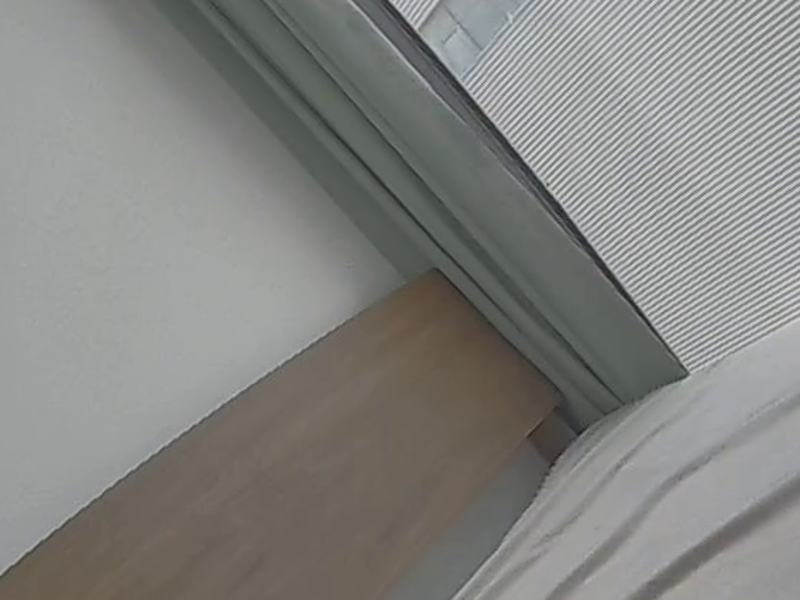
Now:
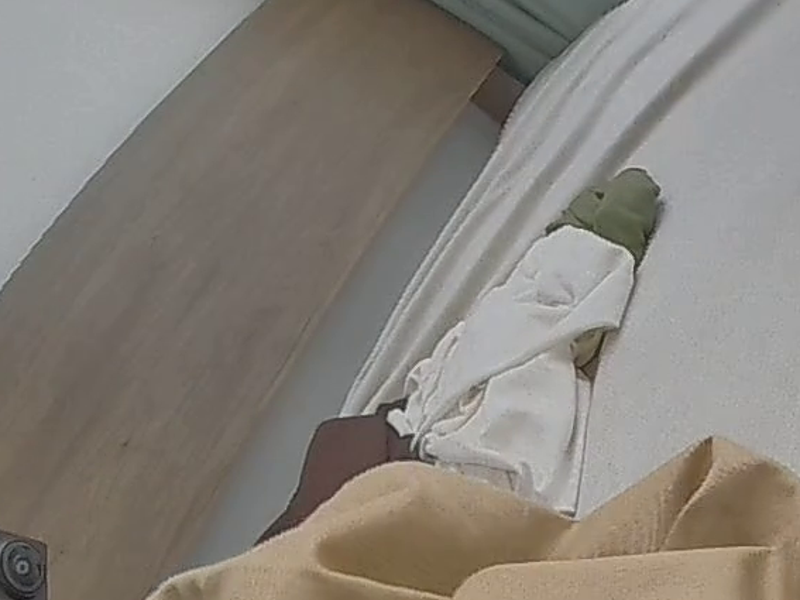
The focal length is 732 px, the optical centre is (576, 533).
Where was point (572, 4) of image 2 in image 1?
[628, 369]
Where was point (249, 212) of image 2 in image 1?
[307, 510]
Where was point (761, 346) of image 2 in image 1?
out of view
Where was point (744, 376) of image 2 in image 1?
out of view
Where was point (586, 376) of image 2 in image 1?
out of view
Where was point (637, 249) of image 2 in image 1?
out of view
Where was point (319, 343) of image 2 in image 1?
out of view
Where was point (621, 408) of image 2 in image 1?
out of view
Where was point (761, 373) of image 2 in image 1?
out of view
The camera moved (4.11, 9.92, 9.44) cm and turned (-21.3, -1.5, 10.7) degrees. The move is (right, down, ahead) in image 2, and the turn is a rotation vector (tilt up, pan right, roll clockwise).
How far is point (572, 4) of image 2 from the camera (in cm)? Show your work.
Same point in image 1: (628, 369)
Lens distortion: too large to triangulate
Estimated depth: about 111.8 cm
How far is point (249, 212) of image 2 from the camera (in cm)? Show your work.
Same point in image 1: (307, 510)
Lens distortion: too large to triangulate
Estimated depth: about 95.6 cm
